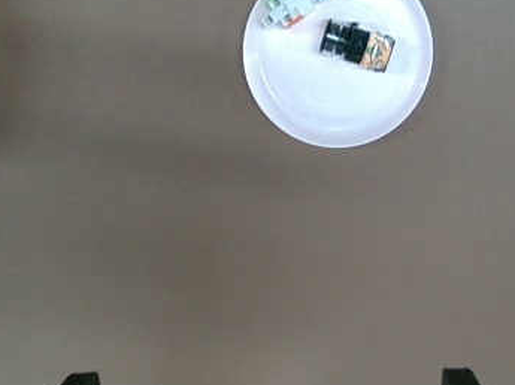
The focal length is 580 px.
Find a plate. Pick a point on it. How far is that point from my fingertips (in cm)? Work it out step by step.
Where the fingertips would meet: at (271, 381), depth ≈ 16.4 cm
Plate: at (336, 118), depth ≈ 59.1 cm
Forward = object depth - fingertip depth = 59.1 - 16.4 = 42.7 cm
Right of the fingertips ≈ 3.8 cm
Down from the fingertips ≈ -11.3 cm
Total distance = √(forward² + right² + down²) = √(42.7² + 3.8² + (-11.3)²) = 44.3 cm
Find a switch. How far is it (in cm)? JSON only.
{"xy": [359, 44], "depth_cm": 54.8}
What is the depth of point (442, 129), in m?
0.588
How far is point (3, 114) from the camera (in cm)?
62.2
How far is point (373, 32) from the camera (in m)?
0.562
